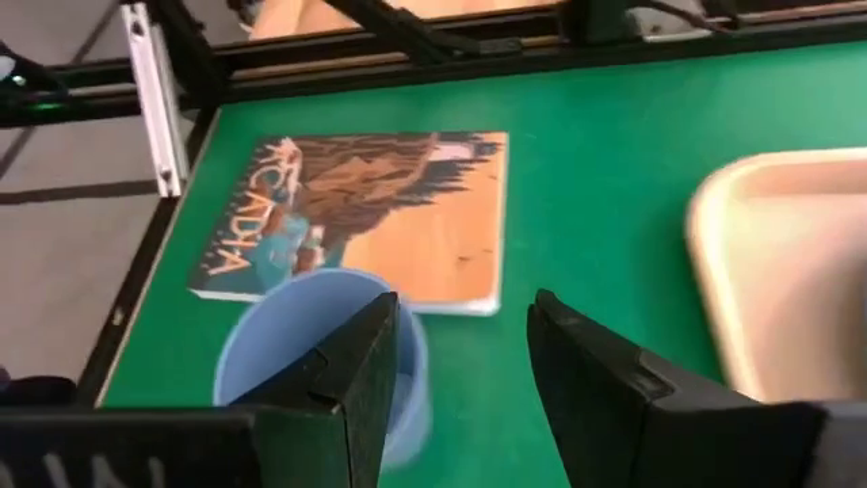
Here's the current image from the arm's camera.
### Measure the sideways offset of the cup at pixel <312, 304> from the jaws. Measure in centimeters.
6.0 cm left.

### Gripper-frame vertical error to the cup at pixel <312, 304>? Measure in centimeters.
3.1 cm down.

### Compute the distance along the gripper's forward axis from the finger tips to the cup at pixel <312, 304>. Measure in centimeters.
6.3 cm.

